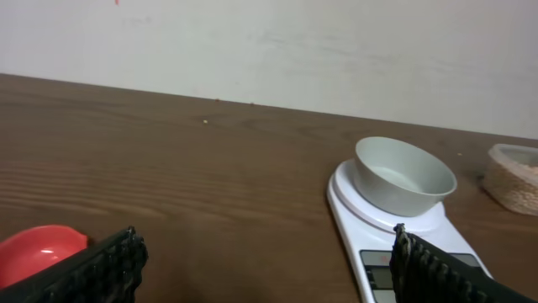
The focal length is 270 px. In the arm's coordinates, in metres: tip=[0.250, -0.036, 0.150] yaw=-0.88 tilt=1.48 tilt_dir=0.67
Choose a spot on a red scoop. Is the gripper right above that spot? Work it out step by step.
Red scoop: pixel (38, 252)
Going straight down, the gripper lands: below the image
Offset right in the image ~ -0.174 m
Offset up in the image ~ 0.087 m
Image right, in the arm's axes = (cos(yaw), sin(yaw)) = (cos(-0.88), sin(-0.88)) = (0.637, -0.771)
Image up, in the arm's axes = (-sin(yaw), cos(yaw)) = (0.771, 0.637)
Move = offset right * image right + offset up * image up = -0.174 * (0.637, -0.771) + 0.087 * (0.771, 0.637) = (-0.044, 0.190) m
Goal = tip + move = (0.250, -0.036) + (-0.044, 0.190) = (0.206, 0.154) m
Length of the move = sqrt((-0.044)**2 + 0.190**2) = 0.195 m
Lined up (within 0.02 m)? 0.195 >= 0.02, so no
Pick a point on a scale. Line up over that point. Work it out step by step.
Scale: pixel (349, 206)
Going straight down, the gripper lands: below the image
Offset right in the image ~ 0.117 m
Offset up in the image ~ 0.179 m
Image right, in the arm's axes = (cos(yaw), sin(yaw)) = (cos(-0.88), sin(-0.88)) = (0.637, -0.771)
Image up, in the arm's axes = (-sin(yaw), cos(yaw)) = (0.771, 0.637)
Move = offset right * image right + offset up * image up = 0.117 * (0.637, -0.771) + 0.179 * (0.771, 0.637) = (0.213, 0.024) m
Goal = tip + move = (0.250, -0.036) + (0.213, 0.024) = (0.463, -0.012) m
Length of the move = sqrt(0.213**2 + 0.024**2) = 0.214 m
Lined up before the move (within 0.02 m)? 0.214 >= 0.02, so no
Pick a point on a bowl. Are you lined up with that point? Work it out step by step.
Bowl: pixel (403, 176)
Going straight down, the gripper lands: below the image
Offset right in the image ~ 0.207 m
Offset up in the image ~ 0.241 m
Image right, in the arm's axes = (cos(yaw), sin(yaw)) = (cos(-0.88), sin(-0.88)) = (0.637, -0.771)
Image up, in the arm's axes = (-sin(yaw), cos(yaw)) = (0.771, 0.637)
Move = offset right * image right + offset up * image up = 0.207 * (0.637, -0.771) + 0.241 * (0.771, 0.637) = (0.318, -0.006) m
Goal = tip + move = (0.250, -0.036) + (0.318, -0.006) = (0.568, -0.042) m
Length of the move = sqrt(0.318**2 + (-0.006)**2) = 0.318 m
Lined up (within 0.02 m)? 0.318 >= 0.02, so no
